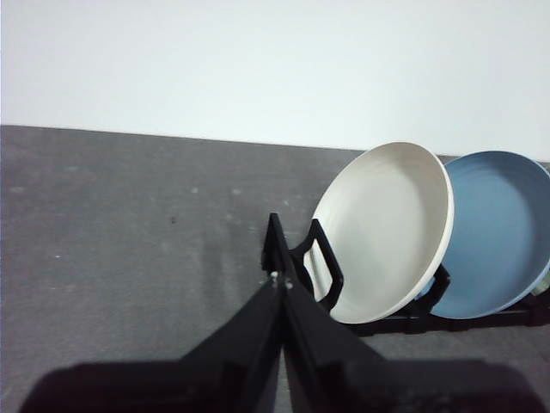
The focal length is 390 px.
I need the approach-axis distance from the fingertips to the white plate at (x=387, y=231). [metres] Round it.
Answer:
0.27 m
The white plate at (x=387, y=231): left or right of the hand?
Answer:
Right
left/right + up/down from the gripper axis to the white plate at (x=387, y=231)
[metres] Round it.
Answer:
Right by 0.11 m, then down by 0.10 m
